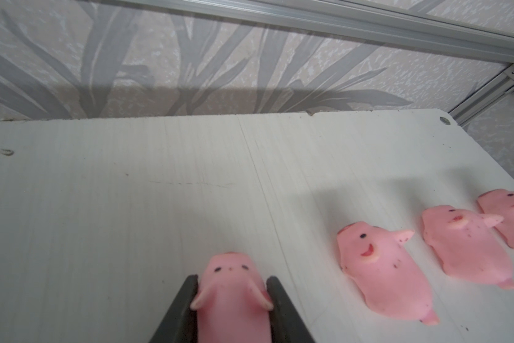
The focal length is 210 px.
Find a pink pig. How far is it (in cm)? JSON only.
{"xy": [231, 265], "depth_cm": 8.8}
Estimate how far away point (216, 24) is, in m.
0.263
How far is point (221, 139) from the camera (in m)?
0.153
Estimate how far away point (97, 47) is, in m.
0.256
